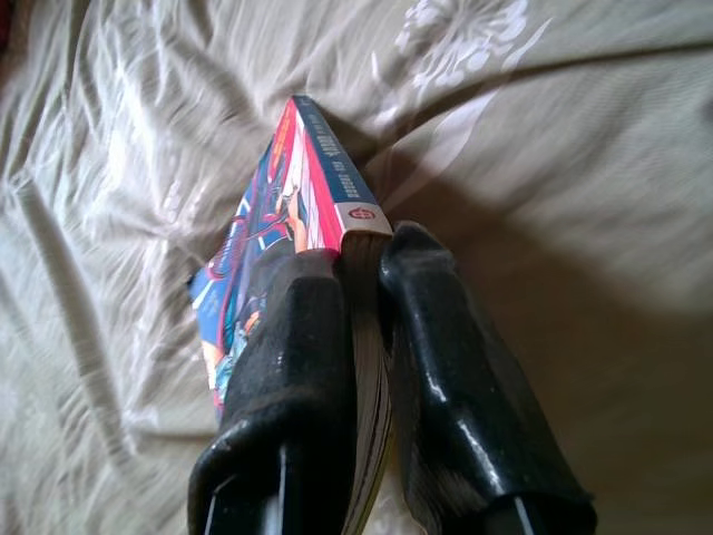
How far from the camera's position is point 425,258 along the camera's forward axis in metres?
0.076

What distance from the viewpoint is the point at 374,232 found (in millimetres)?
90

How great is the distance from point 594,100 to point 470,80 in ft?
0.173

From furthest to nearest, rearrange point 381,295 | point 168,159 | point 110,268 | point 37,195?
point 37,195, point 110,268, point 168,159, point 381,295

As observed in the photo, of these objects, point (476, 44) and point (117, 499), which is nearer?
point (476, 44)

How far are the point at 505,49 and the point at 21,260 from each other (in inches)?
28.88

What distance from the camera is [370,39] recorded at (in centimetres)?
23.4

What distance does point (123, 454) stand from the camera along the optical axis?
373 millimetres

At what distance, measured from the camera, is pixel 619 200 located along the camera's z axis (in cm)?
15.0

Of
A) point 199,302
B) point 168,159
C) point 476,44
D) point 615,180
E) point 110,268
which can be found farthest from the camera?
point 110,268

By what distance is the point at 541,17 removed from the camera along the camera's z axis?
0.155m

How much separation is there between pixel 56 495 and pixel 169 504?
25.3 cm

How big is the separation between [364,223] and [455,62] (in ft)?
0.431

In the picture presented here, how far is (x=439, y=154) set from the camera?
198mm

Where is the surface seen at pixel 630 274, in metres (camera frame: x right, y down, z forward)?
(0.092, 0.005, 0.145)

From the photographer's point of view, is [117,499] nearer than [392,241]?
No

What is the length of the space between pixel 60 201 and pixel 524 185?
0.590 meters

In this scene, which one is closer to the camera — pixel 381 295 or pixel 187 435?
pixel 381 295

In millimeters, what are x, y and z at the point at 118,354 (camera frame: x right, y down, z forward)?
(-216, 88, 405)

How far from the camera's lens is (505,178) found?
177 millimetres

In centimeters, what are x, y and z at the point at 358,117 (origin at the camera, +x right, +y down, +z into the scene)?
(0.3, -7.5, 23.5)

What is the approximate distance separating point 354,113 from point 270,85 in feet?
0.310

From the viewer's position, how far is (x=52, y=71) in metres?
0.631
